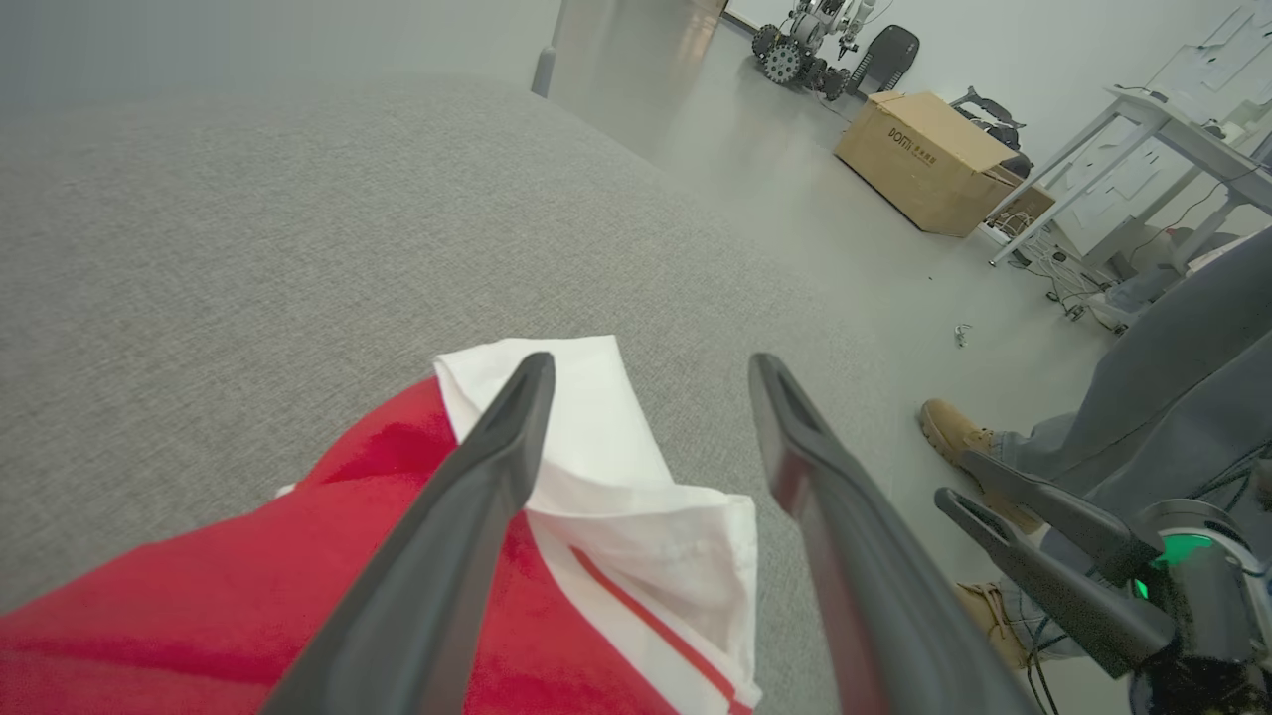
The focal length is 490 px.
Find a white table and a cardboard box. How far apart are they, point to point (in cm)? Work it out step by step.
White table: pixel (1173, 128), depth ≈ 182.6 cm
Cardboard box: pixel (924, 158), depth ≈ 193.5 cm
Offset in the image plane ≈ 100.9 cm
Depth offset = 193.5 - 182.6 = 10.9 cm
Distance = √(offset in the image plane² + depth offset²) = √(100.9² + 10.9²) = 101.5 cm
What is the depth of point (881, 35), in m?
3.24
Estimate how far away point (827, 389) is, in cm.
32.3
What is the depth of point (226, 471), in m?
0.14
